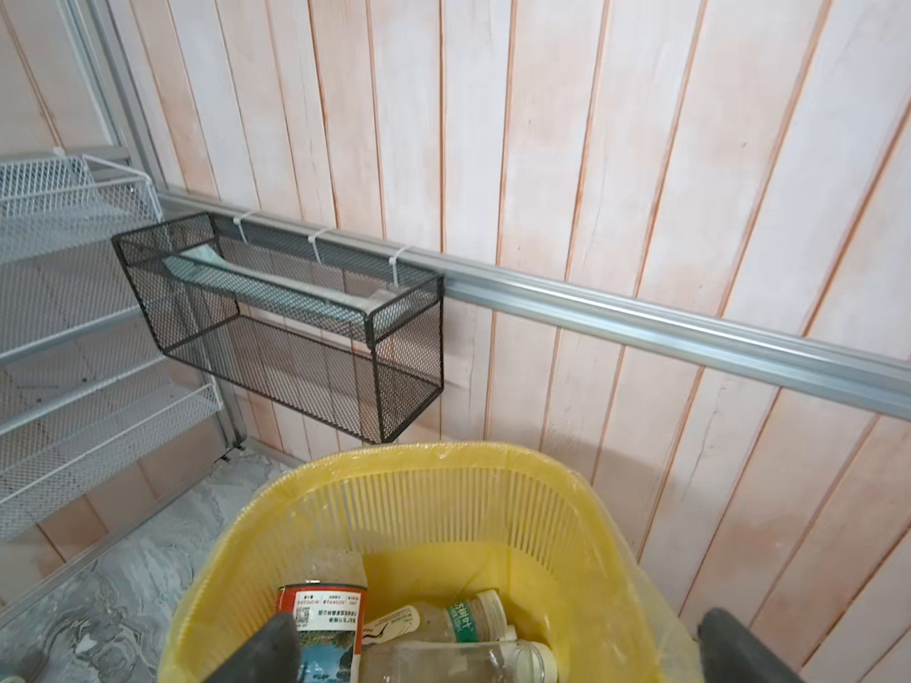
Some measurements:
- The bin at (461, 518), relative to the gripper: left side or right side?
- Left
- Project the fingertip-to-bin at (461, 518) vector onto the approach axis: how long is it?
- 22.6 centimetres
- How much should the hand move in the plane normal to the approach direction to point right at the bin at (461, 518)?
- Left: 2.8 centimetres / down: 17.8 centimetres
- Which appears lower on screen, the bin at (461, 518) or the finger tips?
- The finger tips
